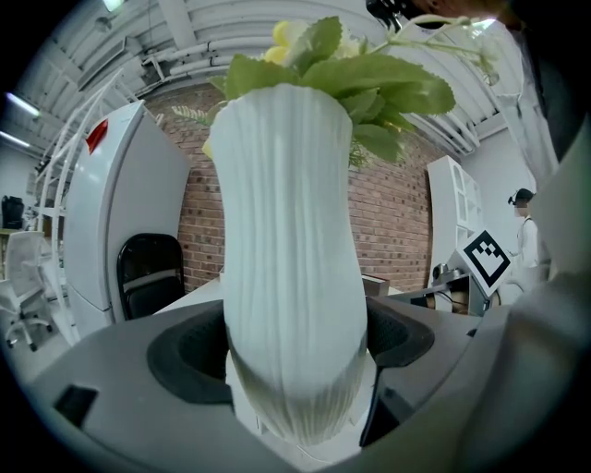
Q1. Which lies at the greater depth: point column 361, row 187 or the white ribbed vase at column 291, row 250?
A1. point column 361, row 187

Q2. Estimate how far from the lens point column 427, row 246 is. No need to be exact.
A2. about 111 centimetres

Q3. How far is point column 301, row 122 away from point column 369, row 283? No need to be exact.
A3. about 89 centimetres

Q4. Which is farther away in this picture, point column 411, row 242 or point column 369, row 283?
A4. point column 411, row 242

Q5. Based on this photo, what's the distance between the white ribbed vase at column 291, row 250 and point column 411, row 242? No need to be exact.
A5. about 148 centimetres

Q6. In this picture, how far from the camera is point column 402, row 228? No need to be exact.
A6. about 107 centimetres

Q7. camera to point column 403, row 184 longer than camera to point column 301, row 122?
A7. yes

